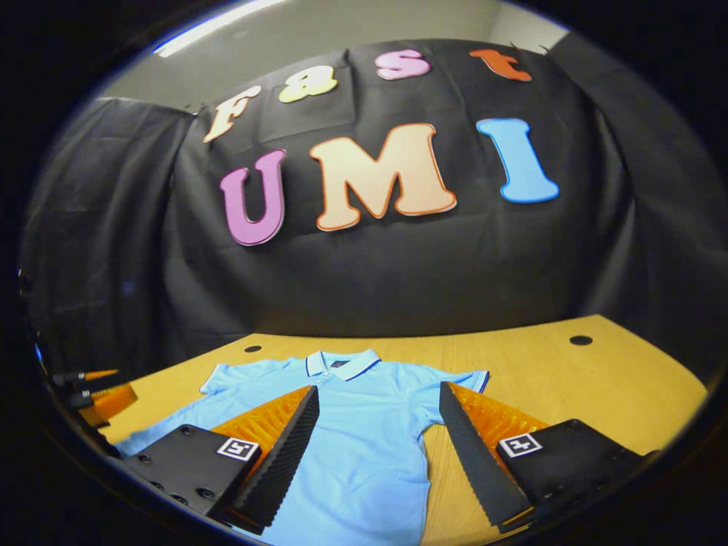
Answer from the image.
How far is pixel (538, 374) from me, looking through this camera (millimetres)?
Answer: About 300 mm.
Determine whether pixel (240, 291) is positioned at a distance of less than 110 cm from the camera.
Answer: Yes.
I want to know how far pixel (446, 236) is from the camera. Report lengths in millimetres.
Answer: About 576 mm.
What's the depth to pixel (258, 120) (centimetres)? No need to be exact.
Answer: About 66 cm.
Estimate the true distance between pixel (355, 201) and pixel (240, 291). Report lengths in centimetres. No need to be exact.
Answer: About 49 cm.
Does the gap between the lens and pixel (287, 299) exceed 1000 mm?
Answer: No.
